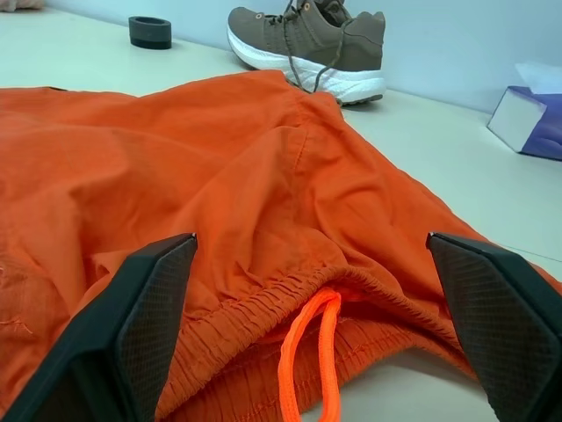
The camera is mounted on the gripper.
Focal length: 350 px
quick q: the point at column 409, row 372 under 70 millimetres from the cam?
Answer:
No.
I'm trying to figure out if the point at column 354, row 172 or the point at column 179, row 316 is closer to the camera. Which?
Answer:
The point at column 179, row 316, by the look of it.
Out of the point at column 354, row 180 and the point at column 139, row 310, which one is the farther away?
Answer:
The point at column 354, row 180, it's more distant.
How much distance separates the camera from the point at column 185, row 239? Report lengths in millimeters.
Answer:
Looks like 96 millimetres.
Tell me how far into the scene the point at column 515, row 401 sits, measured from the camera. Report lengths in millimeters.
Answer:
The point at column 515, row 401 sits about 67 millimetres away.
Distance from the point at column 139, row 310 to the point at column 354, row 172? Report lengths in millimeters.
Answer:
About 170 millimetres.
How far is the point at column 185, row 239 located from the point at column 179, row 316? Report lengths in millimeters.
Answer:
Just about 20 millimetres.
